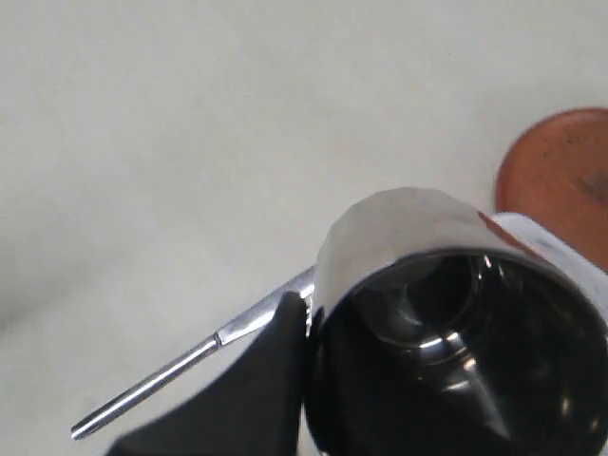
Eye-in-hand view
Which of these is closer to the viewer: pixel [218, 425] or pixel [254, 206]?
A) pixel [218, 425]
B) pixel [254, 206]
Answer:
A
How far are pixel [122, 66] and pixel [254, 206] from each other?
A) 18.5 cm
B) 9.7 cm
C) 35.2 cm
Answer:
A
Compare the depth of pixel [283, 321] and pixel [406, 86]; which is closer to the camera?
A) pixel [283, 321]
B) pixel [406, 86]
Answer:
A
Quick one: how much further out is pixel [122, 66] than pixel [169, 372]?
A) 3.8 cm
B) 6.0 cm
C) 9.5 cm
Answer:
C
